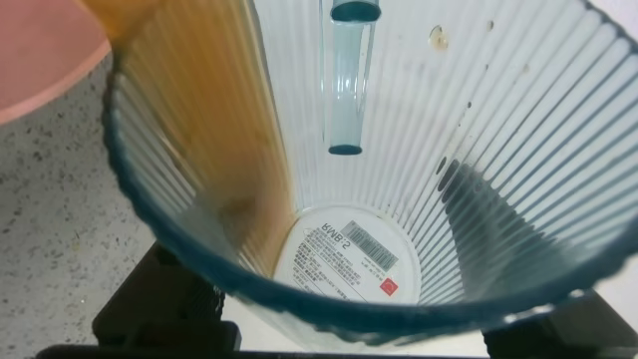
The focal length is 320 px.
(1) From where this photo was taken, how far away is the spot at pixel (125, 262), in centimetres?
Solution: 23.4 centimetres
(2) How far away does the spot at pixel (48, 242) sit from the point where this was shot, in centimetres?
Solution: 17.0 centimetres
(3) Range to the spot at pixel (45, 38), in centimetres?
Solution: 8.7 centimetres
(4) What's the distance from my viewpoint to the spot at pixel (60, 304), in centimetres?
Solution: 18.9 centimetres
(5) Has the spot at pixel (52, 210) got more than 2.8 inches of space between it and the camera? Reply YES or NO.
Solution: YES
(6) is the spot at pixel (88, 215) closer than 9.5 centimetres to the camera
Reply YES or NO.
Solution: NO
